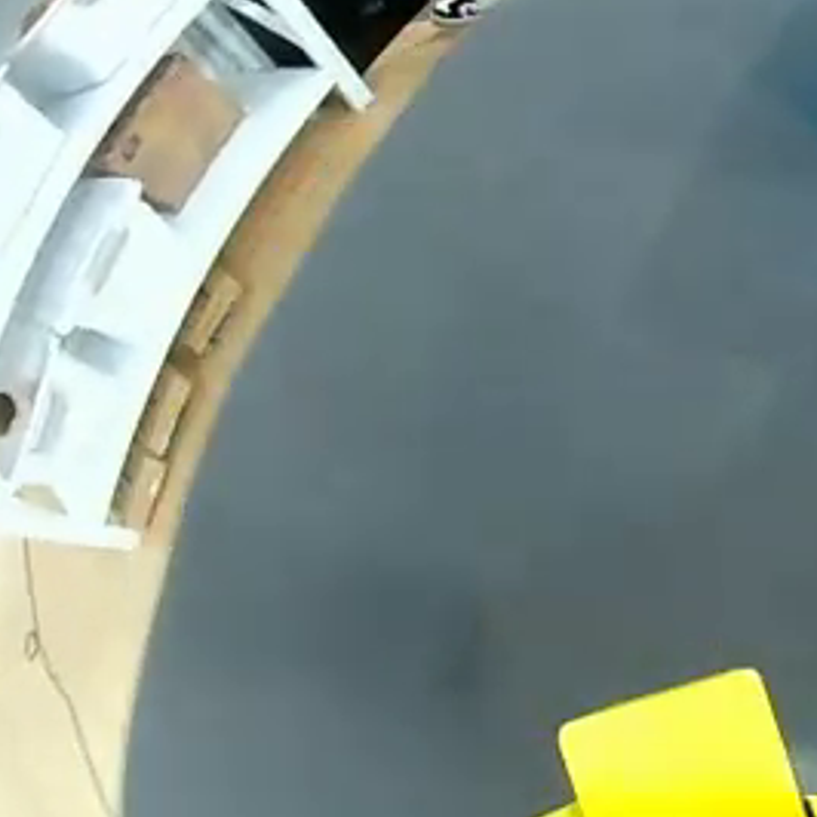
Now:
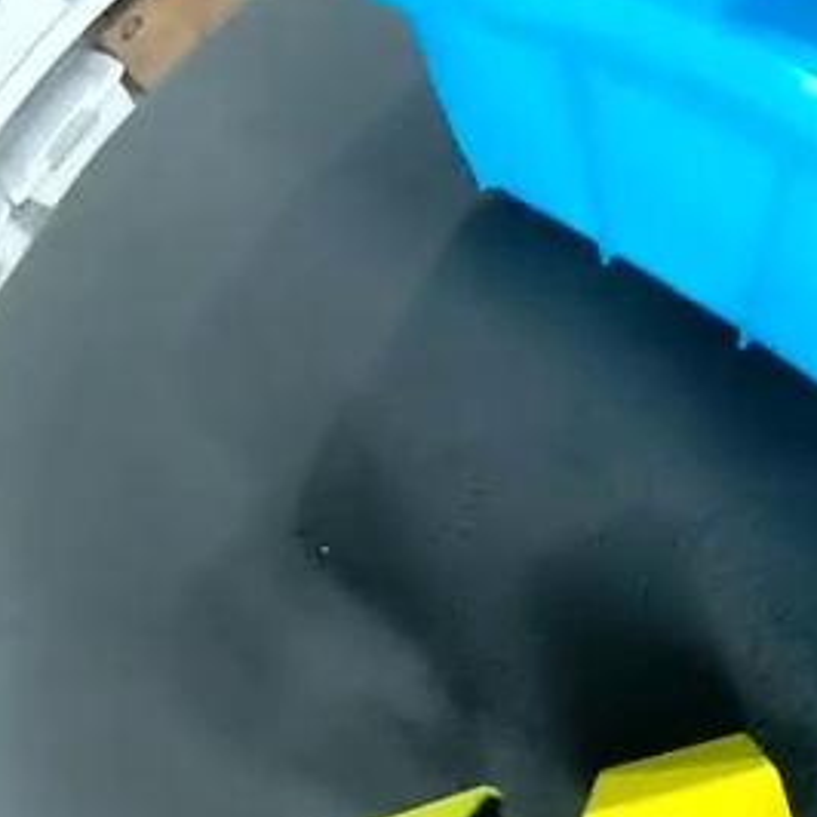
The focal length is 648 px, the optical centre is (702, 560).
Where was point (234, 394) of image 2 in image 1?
[723, 314]
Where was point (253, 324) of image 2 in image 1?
[713, 264]
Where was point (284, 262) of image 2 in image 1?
[716, 220]
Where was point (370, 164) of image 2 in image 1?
[749, 150]
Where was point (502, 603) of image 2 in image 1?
out of view
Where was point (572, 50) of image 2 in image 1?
out of view
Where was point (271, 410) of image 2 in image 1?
[768, 319]
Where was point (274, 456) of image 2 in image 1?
[786, 349]
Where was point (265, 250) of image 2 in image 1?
[689, 213]
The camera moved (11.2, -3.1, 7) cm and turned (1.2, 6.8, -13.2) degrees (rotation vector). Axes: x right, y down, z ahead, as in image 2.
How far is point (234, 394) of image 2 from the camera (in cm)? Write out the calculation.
In image 1: (723, 314)
Lens distortion: too large to triangulate
Depth ≈ 12.1 cm
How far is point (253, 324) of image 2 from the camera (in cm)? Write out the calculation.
In image 1: (713, 264)
Lens distortion: too large to triangulate
Depth ≈ 12.3 cm
